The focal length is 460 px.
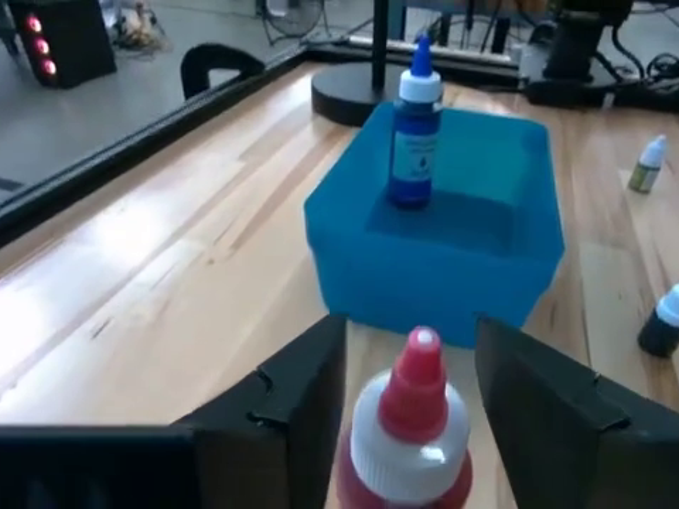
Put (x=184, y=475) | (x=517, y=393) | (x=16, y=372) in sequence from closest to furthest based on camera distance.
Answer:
(x=184, y=475)
(x=517, y=393)
(x=16, y=372)

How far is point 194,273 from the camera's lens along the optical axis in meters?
0.29

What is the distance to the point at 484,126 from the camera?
32.1cm

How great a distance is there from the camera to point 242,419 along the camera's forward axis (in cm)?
6.1

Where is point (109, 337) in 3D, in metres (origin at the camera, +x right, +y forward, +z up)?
(-0.119, 0.248, -0.043)

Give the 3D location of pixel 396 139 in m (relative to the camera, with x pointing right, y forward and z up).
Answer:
(0.040, 0.318, 0.080)

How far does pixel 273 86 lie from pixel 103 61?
3347mm

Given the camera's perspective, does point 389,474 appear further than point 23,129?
No

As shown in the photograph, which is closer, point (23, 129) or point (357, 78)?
point (357, 78)

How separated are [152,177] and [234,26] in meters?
4.61

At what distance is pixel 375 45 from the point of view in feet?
1.64

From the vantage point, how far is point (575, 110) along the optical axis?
546mm

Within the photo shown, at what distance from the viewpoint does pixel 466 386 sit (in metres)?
0.22

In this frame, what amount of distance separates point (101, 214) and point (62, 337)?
4.84 inches

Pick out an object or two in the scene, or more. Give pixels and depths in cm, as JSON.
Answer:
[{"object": "white collar", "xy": [401, 460], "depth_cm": 9.7}, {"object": "red dropper bottle", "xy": [409, 433], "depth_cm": 9.5}]

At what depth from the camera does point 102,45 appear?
3281 millimetres

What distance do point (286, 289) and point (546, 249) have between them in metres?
0.15

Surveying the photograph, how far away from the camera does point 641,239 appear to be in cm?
32.3
